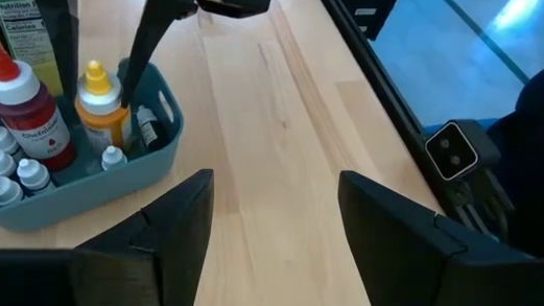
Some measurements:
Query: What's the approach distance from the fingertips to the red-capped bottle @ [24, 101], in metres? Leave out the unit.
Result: 0.113
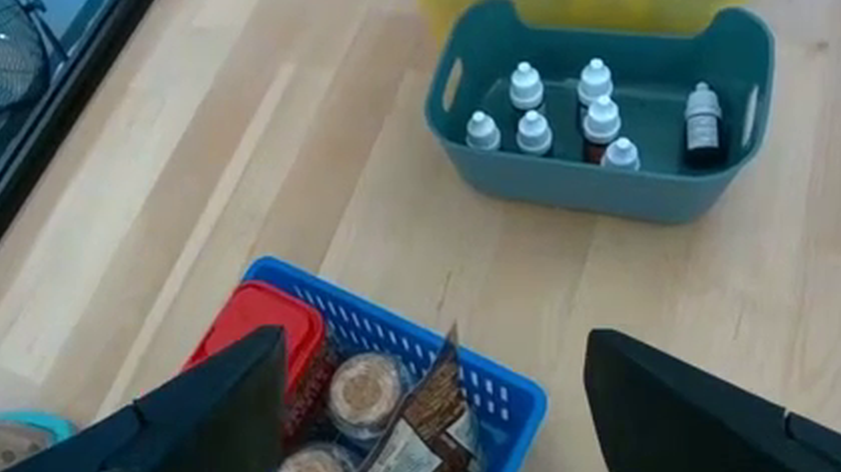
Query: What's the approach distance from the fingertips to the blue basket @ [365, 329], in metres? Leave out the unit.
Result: 0.179
